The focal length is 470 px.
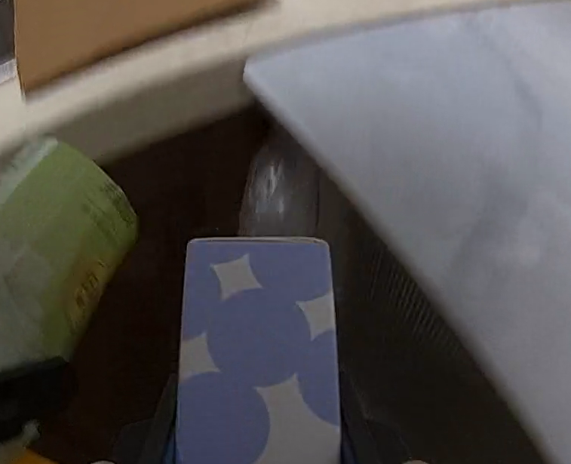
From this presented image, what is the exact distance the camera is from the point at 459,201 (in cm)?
16.8

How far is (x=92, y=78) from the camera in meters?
0.230

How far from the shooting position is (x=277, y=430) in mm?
83

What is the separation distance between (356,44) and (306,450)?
22.2 cm

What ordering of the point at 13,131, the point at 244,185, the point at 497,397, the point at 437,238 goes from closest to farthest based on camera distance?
the point at 497,397 → the point at 437,238 → the point at 13,131 → the point at 244,185

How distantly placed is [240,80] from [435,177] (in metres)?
0.126

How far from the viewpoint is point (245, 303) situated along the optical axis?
0.317 feet

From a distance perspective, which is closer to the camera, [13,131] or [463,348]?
[463,348]

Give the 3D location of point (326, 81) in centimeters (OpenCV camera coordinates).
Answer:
(2.1, -7.4, 21.9)

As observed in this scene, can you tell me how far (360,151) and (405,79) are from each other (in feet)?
0.205

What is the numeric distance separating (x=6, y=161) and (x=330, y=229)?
18.7 cm

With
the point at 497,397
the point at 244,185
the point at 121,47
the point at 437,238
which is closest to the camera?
the point at 497,397

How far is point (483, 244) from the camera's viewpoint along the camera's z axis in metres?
0.155

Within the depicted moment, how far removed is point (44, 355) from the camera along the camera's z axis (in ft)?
0.354

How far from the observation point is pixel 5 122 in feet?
0.702

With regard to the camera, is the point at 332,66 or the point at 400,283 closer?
the point at 400,283

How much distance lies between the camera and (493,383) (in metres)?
0.126

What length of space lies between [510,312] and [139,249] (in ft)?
0.869

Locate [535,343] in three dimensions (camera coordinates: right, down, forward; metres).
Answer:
(0.081, 0.034, 0.130)

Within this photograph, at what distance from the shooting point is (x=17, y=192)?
117 mm

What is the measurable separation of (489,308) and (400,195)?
2.15 inches

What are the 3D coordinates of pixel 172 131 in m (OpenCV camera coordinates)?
(-0.063, -0.057, 0.252)

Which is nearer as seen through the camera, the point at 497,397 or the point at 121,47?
the point at 497,397
